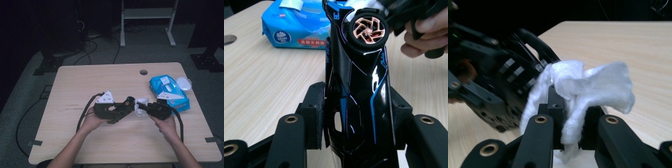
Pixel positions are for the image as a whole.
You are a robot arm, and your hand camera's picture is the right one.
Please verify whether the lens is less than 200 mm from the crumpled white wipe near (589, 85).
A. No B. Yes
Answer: B
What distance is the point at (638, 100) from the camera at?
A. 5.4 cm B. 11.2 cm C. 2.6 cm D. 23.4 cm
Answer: D
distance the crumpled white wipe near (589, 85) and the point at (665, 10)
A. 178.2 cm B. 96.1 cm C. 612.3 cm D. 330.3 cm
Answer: A
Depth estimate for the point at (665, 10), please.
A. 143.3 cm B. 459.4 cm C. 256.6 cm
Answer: A
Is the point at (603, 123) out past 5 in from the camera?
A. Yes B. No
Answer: B
